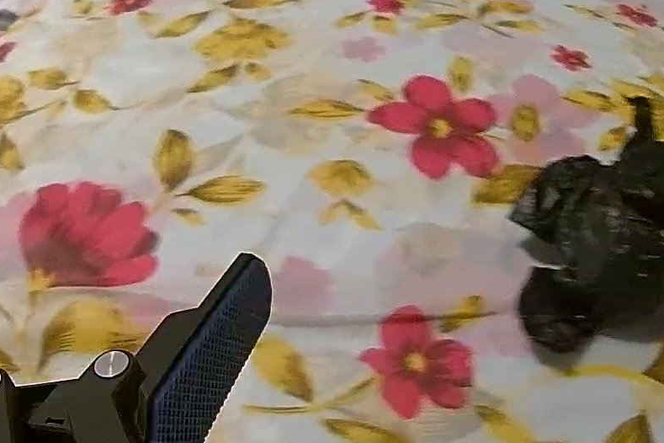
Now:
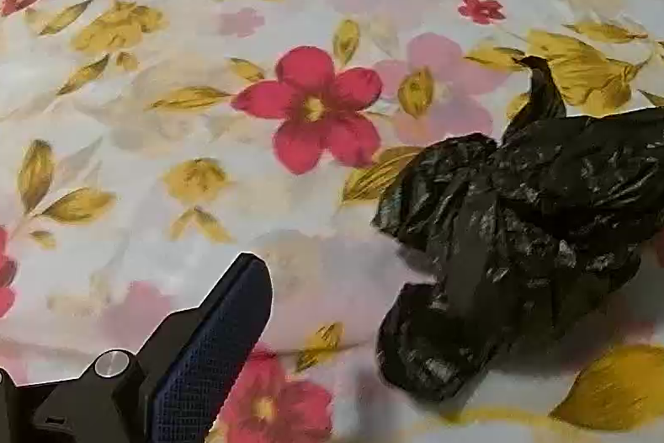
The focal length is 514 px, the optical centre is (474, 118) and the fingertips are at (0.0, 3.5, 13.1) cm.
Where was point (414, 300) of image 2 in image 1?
[540, 278]
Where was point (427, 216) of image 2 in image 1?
[557, 212]
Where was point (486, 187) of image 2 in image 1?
[610, 187]
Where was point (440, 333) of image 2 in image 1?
[562, 302]
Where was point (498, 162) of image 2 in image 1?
[617, 170]
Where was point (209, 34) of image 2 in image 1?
[336, 56]
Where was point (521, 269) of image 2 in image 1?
[637, 246]
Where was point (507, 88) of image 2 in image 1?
[598, 124]
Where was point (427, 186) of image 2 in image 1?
[556, 189]
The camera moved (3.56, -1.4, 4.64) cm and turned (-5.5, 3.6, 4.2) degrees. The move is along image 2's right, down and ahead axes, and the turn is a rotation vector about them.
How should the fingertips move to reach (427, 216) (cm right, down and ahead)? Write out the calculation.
Match in image 1: (557, 212)
Lens distortion: small
Without the rotation = (557, 212) rotated by (5.5, -3.6, -4.2) degrees = (528, 156)
Parallax in x = 528 - 427 = 101 px
Pixels from centre = 528 - 474 = 54 px
Depth = (focal length · move right - pixels from centre · move ahead) / parallax = (514 · 3.56 - 54 · 4.64) / 101 = (1829.84 - 250.56) / 101 = 1579.28 / 101 = 15.6 cm
Right of the camera = (x - centre x) · depth / focal length = (427 - 474) · 15.6 / 514 = -1.4 cm
Down from the camera = (y - centre y) · depth / focal length = (216 - 118) · 15.6 / 514 = 3.0 cm
From the fingertips = (right, down, depth) - fingertips = (-1.4, 3.0, 15.6) - (0.0, 3.5, 13.1) = (-1.4, -0.5, 2.5) cm
Between the fingers? no
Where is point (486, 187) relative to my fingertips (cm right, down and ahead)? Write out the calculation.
Match in image 1: (610, 187)
Lens distortion: small
Without the rotation = (610, 187) rotated by (5.5, -3.6, -4.2) degrees = (578, 128)
Parallax in x = 578 - 486 = 92 px
Pixels from centre = 578 - 474 = 104 px
Depth = (focal length · move right - pixels from centre · move ahead) / parallax = (514 · 3.56 - 104 · 4.64) / 92 = (1829.84 - 482.56) / 92 = 1347.28 / 92 = 14.6 cm
Right of the camera = (x - centre x) · depth / focal length = (486 - 474) · 14.6 / 514 = 0.3 cm
Down from the camera = (y - centre y) · depth / focal length = (187 - 118) · 14.6 / 514 = 2.0 cm
From the fingertips = (right, down, depth) - fingertips = (0.3, 2.0, 14.6) - (0.0, 3.5, 13.1) = (0.3, -1.5, 1.5) cm
Between the fingers? no
